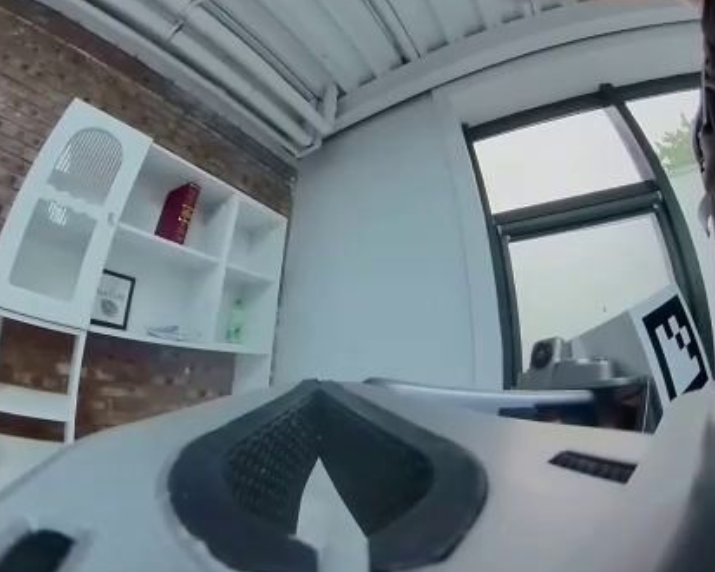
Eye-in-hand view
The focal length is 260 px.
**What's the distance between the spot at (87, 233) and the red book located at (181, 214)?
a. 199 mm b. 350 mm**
b

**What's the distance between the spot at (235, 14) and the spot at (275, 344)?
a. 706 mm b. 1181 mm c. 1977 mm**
c

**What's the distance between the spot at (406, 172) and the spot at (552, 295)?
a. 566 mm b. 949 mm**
b

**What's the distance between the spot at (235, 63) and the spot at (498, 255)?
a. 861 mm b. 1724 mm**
b

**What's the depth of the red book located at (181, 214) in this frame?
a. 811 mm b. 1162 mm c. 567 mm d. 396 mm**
a

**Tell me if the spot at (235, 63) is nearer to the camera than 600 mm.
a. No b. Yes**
a

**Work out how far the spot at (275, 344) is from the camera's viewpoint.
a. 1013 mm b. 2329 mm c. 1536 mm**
c

